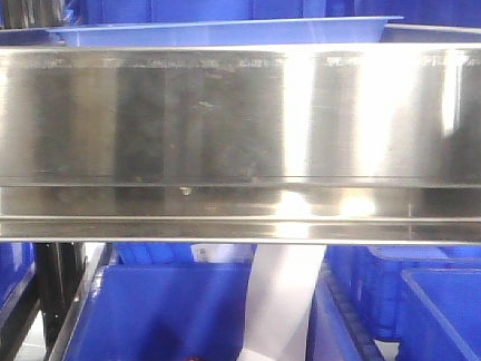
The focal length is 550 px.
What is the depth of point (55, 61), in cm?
26.1
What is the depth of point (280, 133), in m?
0.26
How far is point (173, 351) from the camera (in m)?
0.92
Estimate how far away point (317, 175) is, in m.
0.27
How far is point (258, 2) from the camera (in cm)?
73.8
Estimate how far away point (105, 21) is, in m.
0.75
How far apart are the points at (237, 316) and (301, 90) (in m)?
0.69
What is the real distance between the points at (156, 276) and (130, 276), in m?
0.04
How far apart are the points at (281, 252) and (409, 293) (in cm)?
21.3
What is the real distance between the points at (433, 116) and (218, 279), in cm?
65.1
